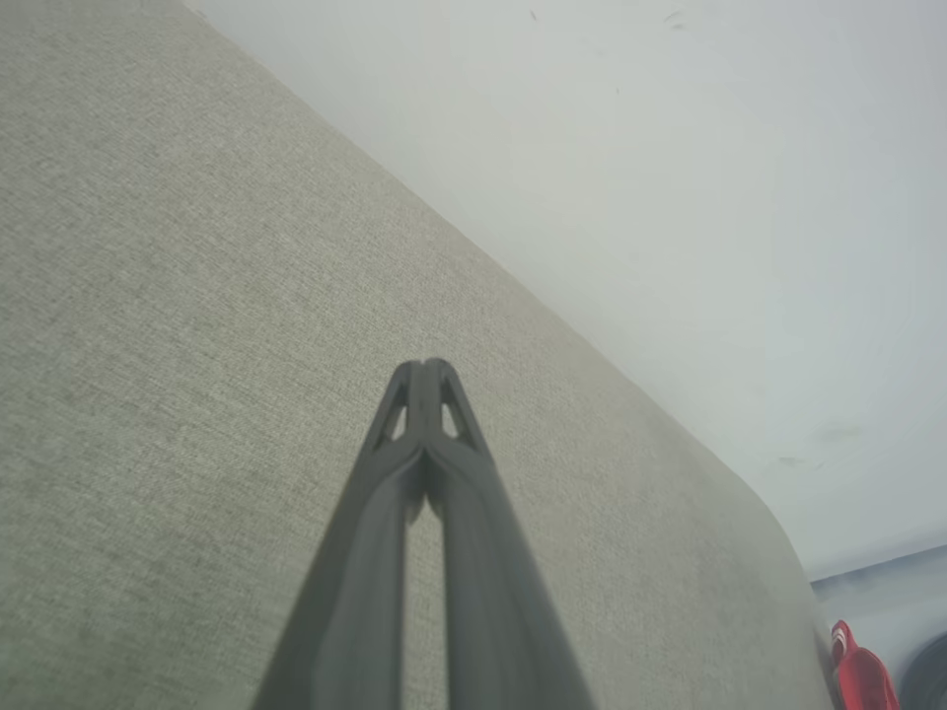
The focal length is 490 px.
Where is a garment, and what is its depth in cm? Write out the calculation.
Location: (858, 678)
Edges: (833, 676), (881, 660)
Size in pixels = sqrt((881 - 833)^2 + (676 - 660)^2) = 51 px
Real size ≈ 4.8 cm
Depth = focal length * real size / size in pixels = 490 * 4.8 / 51 = 46.1 cm
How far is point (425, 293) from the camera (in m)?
0.332
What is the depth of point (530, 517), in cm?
27.1
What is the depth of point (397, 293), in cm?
31.0
